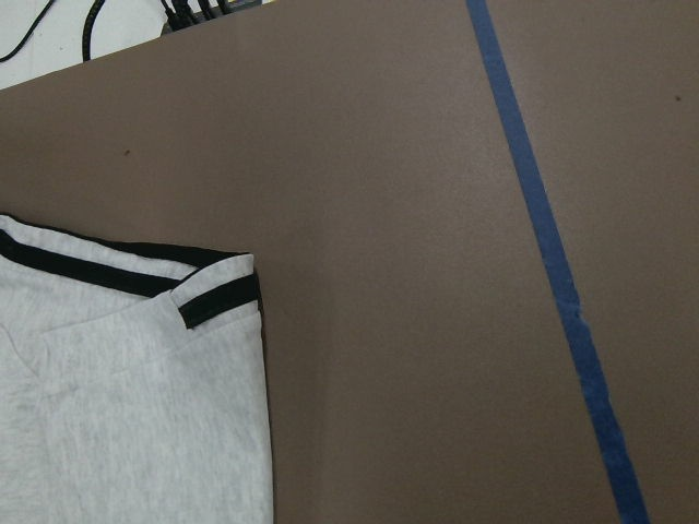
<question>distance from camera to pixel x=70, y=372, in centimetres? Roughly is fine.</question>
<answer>That's 26 centimetres.</answer>
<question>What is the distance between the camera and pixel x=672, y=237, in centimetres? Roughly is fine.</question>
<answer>The camera is 22 centimetres from pixel x=672, y=237.</answer>
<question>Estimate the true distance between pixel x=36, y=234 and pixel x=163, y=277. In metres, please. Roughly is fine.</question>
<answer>Straight line: 0.08 metres.</answer>
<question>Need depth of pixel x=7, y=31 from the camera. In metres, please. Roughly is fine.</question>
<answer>It's roughly 0.52 metres from the lens.</answer>
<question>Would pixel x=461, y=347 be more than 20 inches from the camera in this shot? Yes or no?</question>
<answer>No</answer>
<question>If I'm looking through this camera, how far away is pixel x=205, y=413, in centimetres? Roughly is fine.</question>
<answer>Roughly 23 centimetres.</answer>
